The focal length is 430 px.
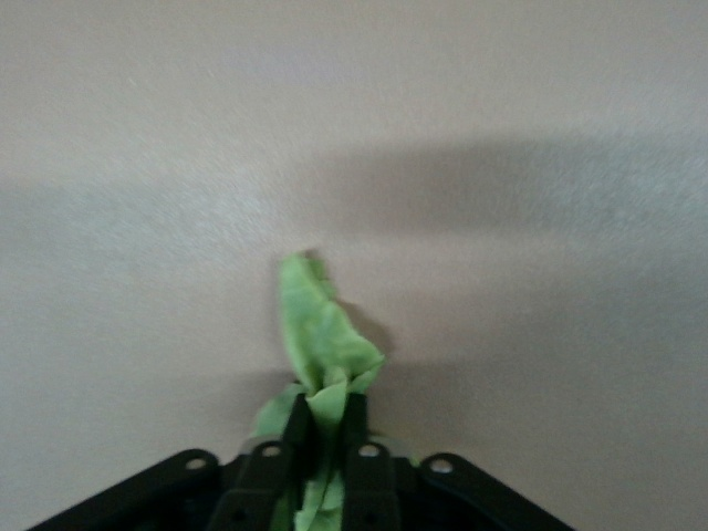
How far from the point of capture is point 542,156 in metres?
0.151

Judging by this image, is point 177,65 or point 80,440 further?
point 80,440

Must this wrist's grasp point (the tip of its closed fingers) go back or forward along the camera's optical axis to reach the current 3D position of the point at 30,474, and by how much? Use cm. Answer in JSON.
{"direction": "forward", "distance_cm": 1.9}

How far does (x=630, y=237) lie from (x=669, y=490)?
104 mm

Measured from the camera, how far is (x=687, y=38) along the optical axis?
14.3 centimetres

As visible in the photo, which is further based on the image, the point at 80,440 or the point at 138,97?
the point at 80,440

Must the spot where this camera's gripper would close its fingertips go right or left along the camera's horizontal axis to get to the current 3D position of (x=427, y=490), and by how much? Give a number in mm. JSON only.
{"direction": "right", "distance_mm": 28}

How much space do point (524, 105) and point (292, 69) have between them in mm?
83

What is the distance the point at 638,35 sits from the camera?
0.470 feet

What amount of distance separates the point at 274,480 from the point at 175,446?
3.77 inches

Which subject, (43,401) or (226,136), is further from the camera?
(43,401)

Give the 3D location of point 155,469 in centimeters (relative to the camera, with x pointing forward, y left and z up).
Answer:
(10.8, 5.1, -5.1)

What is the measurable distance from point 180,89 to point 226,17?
0.030 metres

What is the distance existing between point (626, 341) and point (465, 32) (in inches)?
4.99

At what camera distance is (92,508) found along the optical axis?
0.306ft

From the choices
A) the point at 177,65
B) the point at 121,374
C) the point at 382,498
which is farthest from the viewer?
the point at 121,374

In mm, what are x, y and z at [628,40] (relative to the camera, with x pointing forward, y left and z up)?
(144, -92, 78)

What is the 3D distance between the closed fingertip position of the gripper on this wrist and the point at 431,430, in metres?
0.040

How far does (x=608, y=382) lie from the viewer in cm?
16.3

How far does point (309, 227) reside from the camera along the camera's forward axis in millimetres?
159

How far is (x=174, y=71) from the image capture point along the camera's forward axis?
0.153m

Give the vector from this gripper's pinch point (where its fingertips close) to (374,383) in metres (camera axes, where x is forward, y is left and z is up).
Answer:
(0.003, -0.017, 0.018)

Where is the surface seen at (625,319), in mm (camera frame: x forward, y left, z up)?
(159, -100, -18)

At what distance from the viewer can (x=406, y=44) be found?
0.148 metres

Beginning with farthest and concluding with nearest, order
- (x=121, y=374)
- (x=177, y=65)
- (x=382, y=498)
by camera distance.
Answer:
(x=121, y=374) > (x=177, y=65) > (x=382, y=498)

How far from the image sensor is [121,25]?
0.497 ft

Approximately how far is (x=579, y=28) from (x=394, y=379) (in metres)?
0.141
